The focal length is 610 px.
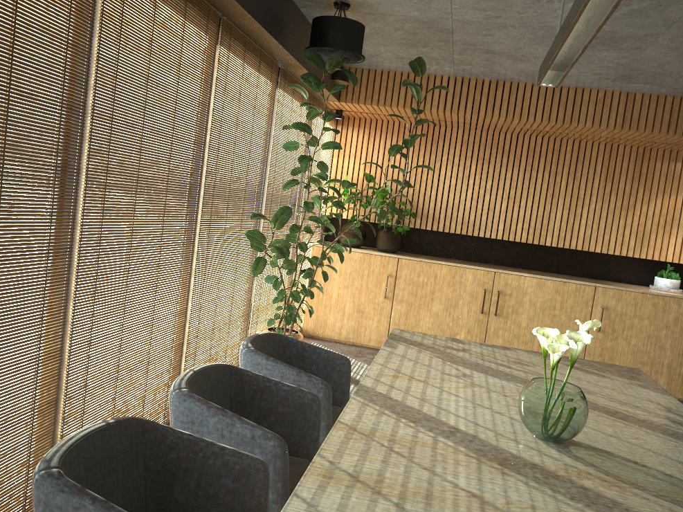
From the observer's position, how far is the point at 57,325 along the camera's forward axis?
307 cm

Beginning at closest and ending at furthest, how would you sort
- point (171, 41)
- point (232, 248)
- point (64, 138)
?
point (64, 138)
point (171, 41)
point (232, 248)

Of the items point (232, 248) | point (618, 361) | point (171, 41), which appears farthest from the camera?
point (618, 361)

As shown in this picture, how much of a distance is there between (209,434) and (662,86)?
19.8 ft

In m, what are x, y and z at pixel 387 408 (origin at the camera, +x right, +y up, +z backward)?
(0.21, -0.70, -2.83)

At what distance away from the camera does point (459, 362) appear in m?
3.91

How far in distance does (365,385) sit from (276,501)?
767 millimetres

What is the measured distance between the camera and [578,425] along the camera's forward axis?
258 cm

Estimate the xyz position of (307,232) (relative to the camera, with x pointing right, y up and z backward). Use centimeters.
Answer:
(-33, 23, -603)

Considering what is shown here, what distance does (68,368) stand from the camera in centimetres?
322

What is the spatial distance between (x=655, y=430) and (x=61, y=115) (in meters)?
3.24

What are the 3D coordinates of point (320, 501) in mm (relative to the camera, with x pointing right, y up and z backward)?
(-63, -747, -1871)

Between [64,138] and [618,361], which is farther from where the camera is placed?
[618,361]

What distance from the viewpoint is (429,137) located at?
27.6 ft

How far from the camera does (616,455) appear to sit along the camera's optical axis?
2.60 m

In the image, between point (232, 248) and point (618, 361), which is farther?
point (618, 361)

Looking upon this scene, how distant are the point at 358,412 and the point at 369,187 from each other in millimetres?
5918

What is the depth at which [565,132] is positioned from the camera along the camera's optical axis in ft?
24.7

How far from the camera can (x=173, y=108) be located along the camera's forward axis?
3949 millimetres

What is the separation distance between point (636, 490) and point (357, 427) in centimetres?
107

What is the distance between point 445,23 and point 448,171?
3258 mm

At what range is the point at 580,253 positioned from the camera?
8.32 meters

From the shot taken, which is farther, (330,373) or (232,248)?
(232,248)
